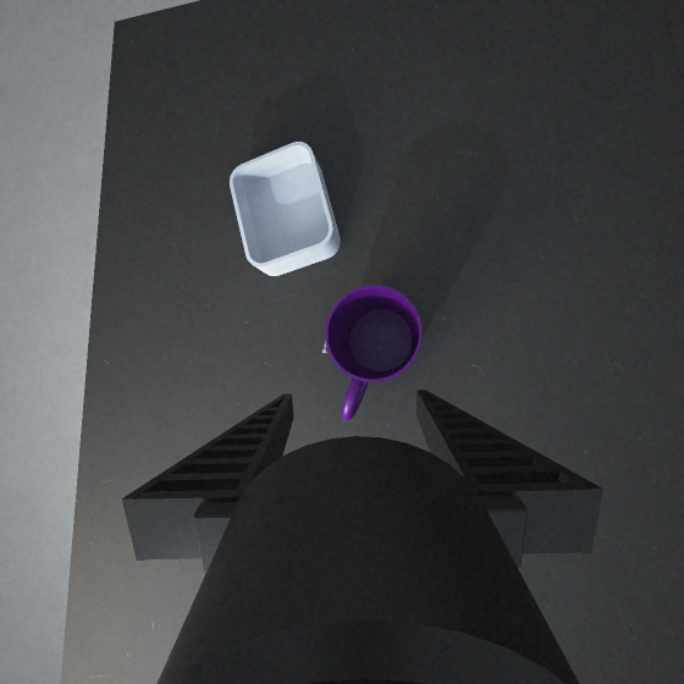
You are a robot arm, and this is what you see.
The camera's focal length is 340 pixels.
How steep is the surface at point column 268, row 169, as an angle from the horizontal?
89 deg
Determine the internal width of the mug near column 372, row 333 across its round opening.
7 cm
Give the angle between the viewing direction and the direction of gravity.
14 deg
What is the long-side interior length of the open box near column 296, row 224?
11 cm
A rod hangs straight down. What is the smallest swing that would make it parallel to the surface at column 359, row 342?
90 deg
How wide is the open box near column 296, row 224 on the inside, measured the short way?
9 cm
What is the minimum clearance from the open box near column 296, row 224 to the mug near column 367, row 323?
6 cm
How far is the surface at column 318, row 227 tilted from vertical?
90 deg
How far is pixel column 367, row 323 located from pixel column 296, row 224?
13 cm
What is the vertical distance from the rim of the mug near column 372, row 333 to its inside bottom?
6 cm
